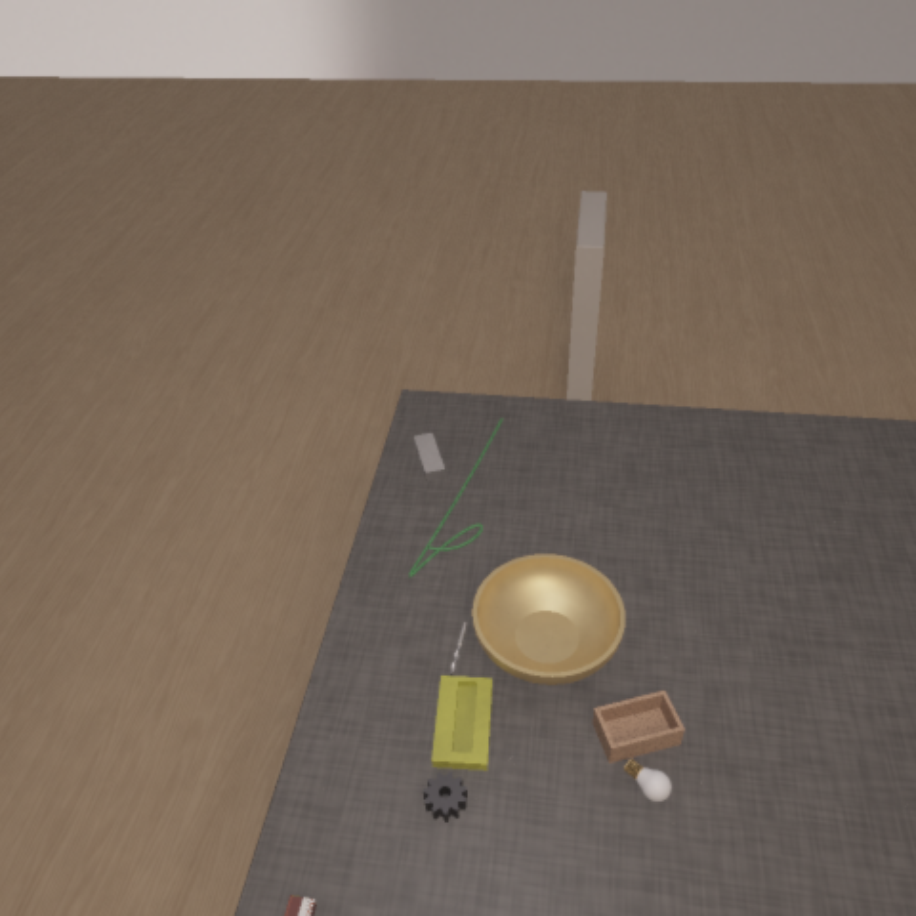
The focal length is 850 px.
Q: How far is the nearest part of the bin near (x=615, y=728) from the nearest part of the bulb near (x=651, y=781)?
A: 8 mm
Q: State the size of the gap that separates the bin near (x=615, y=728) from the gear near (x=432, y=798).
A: 135 mm
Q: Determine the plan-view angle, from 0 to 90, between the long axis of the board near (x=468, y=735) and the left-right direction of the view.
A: 85 deg
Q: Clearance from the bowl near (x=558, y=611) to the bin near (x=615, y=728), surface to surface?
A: 31 mm
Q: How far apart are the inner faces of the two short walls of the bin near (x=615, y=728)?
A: 64 mm
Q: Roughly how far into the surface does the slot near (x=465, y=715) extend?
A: 8 mm
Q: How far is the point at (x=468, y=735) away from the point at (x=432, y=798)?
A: 76 mm
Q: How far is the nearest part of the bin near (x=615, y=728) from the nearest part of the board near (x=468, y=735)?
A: 98 mm
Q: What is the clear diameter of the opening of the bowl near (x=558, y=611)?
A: 145 mm
